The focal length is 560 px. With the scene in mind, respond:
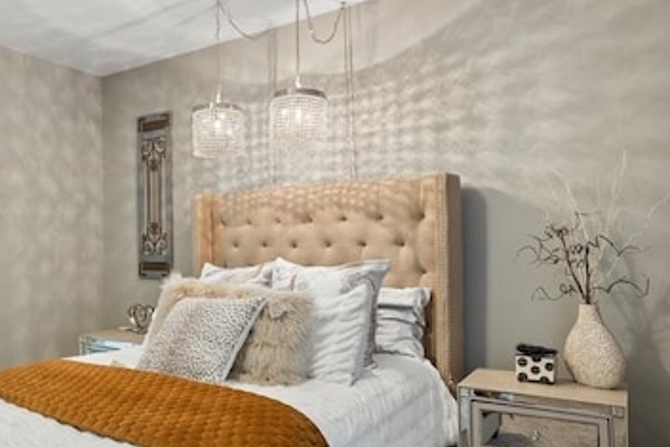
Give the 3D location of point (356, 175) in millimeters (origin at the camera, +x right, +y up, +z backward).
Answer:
(106, 271, -3359)

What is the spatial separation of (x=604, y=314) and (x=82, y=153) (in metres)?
3.64

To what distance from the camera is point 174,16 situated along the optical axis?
3.39 metres

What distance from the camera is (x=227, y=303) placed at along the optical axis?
7.44 ft

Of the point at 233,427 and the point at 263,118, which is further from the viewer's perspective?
the point at 263,118

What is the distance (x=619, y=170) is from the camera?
2767 millimetres

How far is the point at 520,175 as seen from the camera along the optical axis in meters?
2.95

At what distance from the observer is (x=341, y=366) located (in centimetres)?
225

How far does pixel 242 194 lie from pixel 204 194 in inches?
12.7

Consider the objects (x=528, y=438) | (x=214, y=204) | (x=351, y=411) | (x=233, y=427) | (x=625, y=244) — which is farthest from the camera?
(x=214, y=204)

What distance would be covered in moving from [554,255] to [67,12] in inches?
119

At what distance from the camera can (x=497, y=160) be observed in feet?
9.85

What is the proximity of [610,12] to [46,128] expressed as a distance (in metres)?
3.56

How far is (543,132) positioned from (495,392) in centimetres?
128

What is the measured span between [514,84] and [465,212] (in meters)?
0.66

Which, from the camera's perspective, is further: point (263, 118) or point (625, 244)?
point (263, 118)

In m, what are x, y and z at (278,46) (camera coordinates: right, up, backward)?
(-0.38, 1.12, -3.62)

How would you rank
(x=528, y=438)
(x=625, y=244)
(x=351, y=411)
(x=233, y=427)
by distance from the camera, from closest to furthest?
(x=233, y=427)
(x=351, y=411)
(x=528, y=438)
(x=625, y=244)

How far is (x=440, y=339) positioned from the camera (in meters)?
2.79

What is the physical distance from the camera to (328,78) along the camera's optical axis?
11.4 feet

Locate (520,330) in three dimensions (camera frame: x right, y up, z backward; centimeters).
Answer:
(88, -53, -291)

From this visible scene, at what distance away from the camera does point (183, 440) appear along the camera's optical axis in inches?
56.5
